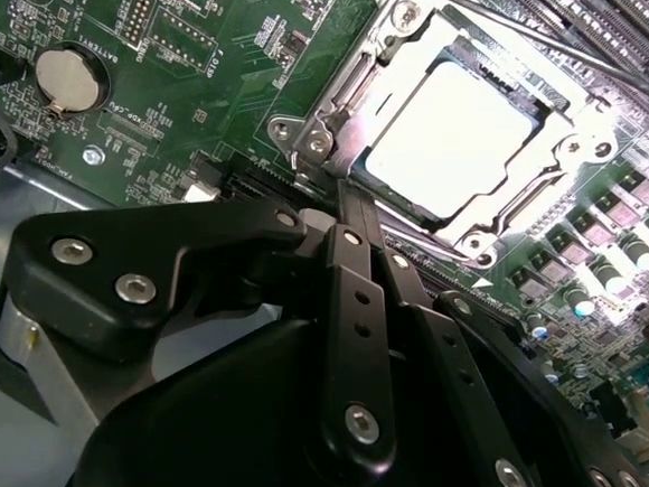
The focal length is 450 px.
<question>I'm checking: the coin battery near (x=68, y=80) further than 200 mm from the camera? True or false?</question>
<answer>false</answer>
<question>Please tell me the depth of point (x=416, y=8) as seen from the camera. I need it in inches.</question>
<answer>4.9 in</answer>
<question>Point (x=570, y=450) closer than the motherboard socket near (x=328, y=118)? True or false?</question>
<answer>true</answer>
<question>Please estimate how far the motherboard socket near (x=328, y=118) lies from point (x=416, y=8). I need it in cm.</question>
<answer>4.1 cm</answer>
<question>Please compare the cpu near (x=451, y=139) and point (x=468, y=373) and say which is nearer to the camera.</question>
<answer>point (x=468, y=373)</answer>
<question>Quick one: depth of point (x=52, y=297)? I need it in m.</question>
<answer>0.068 m</answer>
